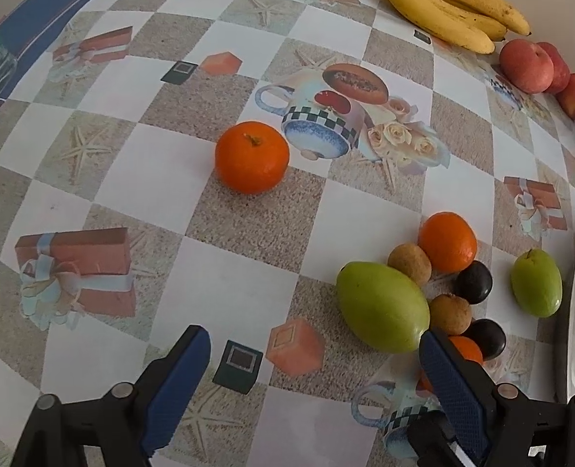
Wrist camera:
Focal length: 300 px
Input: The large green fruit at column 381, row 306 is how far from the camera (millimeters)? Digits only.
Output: 124
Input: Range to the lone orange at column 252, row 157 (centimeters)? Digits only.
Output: 14
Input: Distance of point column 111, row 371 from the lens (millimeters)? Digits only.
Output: 129
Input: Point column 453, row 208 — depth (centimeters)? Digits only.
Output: 18
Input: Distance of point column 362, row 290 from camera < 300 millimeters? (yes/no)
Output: yes
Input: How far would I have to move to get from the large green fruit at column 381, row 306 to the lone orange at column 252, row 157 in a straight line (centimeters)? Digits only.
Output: 9
